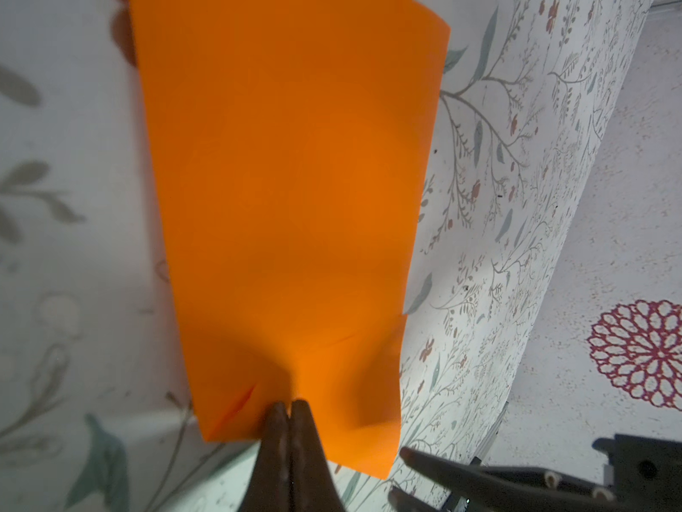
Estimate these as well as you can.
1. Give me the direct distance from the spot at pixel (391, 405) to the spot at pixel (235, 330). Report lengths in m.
About 0.112 m, straight-line.
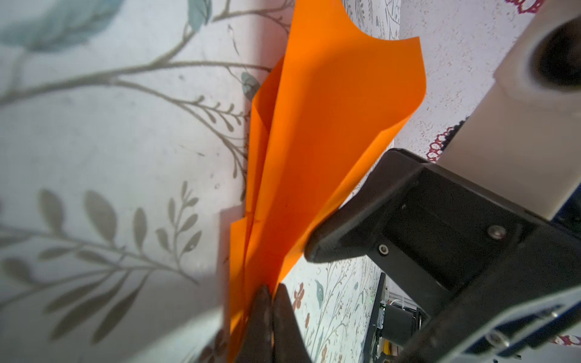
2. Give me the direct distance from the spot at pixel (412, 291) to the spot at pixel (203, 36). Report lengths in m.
About 0.159 m, straight-line.
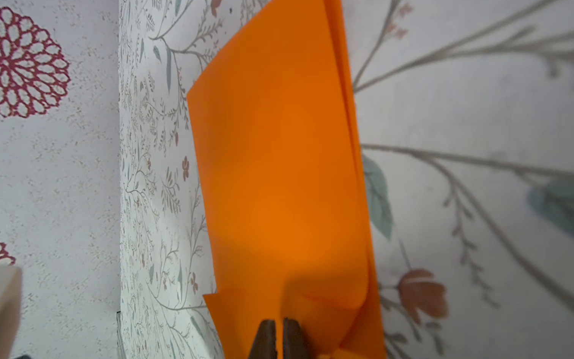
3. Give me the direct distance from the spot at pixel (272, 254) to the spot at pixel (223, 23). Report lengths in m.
About 0.118 m, straight-line.
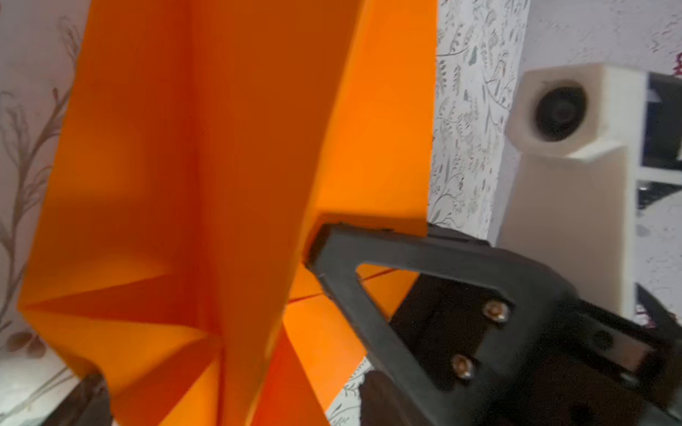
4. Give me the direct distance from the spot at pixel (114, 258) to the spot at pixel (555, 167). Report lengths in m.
About 0.169 m, straight-line.
